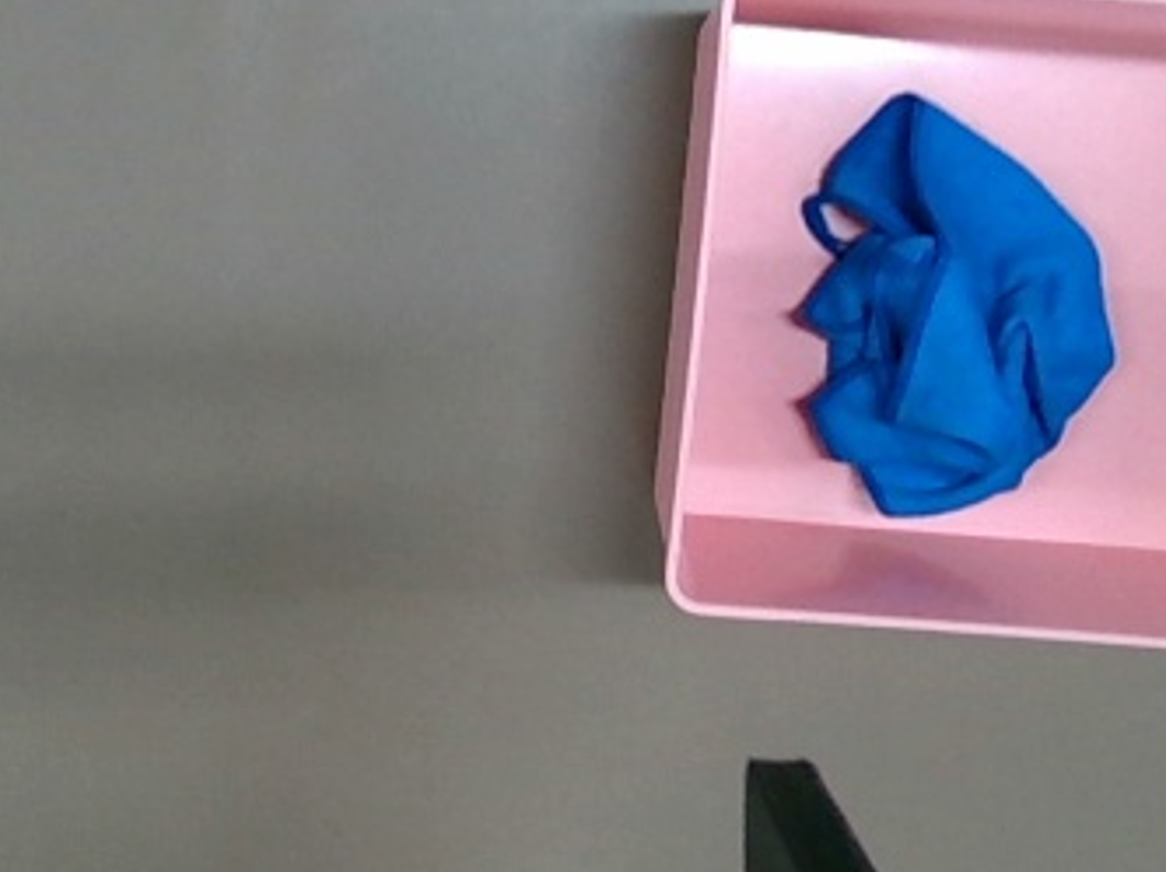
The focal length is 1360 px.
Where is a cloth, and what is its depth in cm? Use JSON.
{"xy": [961, 316], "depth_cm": 54.6}
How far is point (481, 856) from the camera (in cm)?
63.5
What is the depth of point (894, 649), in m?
0.616
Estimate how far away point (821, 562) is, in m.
0.565
